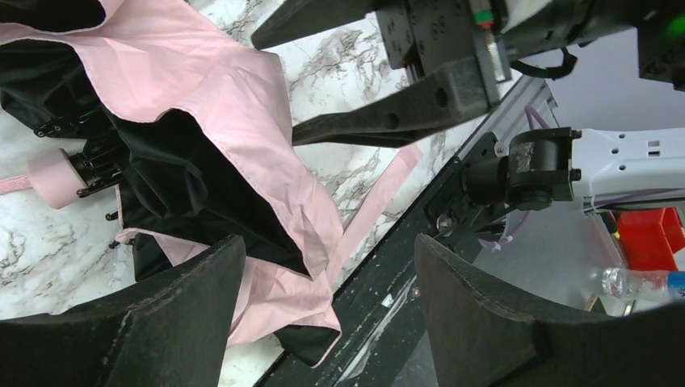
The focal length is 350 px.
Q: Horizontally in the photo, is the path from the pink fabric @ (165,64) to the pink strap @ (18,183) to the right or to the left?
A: left
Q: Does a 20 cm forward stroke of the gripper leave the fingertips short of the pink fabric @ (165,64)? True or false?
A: false
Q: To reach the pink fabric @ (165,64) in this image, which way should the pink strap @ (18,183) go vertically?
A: up
